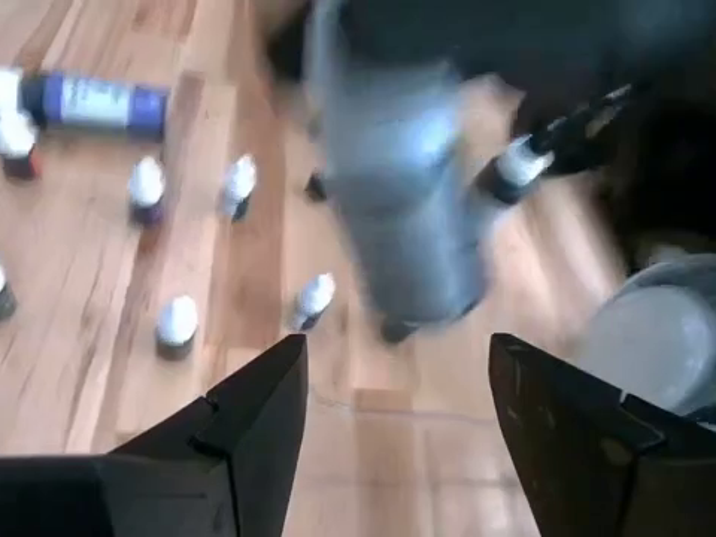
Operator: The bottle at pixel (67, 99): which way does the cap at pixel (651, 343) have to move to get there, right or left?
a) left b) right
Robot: a
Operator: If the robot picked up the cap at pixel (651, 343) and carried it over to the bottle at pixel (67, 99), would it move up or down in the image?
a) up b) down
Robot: a
